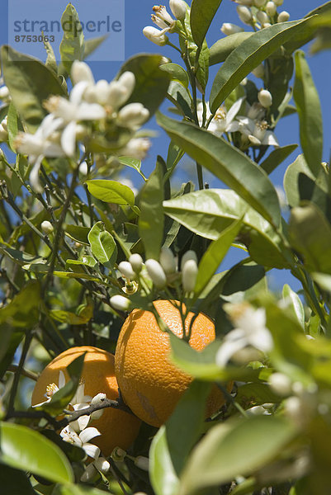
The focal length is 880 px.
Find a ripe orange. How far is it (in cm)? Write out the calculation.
Position in the image: (154, 365)
Edge pixels: (153, 424), (163, 300)
Size in pixels = √((163 − 153)² + (424 − 300)²) = 124 px
True size ≈ 7.6 cm
Depth = focal length × true size / size in pixels = 880 × 7.6 / 124 = 53.9 cm
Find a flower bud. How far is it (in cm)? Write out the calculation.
Position in the image: (189, 275)
Edge pixels: (187, 291), (191, 260)
Size in pixels = √((191 − 187)² + (291 − 260)²) = 31 px
True size ≈ 1.7 cm
Depth = focal length × true size / size in pixels = 880 × 1.7 / 31 = 48.3 cm
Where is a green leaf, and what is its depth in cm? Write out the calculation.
Position in the image: (308, 113)
Edge pixels: (300, 50), (316, 174)
Size in pixels = √((316 − 300)² + (174 − 50)²) = 125 px
True size ≈ 7.0 cm
Depth = focal length × true size / size in pixels = 880 × 7.0 / 125 = 49.3 cm
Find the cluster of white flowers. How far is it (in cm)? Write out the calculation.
Position in the image: (82, 113)
Edge pixels: (18, 151), (132, 91)
Size in pixels = √((132 − 18)² + (151 − 91)²) = 129 px
True size ≈ 6.6 cm
Depth = focal length × true size / size in pixels = 880 × 6.6 / 129 = 45.0 cm
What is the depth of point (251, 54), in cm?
58.3
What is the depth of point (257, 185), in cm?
47.4
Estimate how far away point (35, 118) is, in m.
0.491
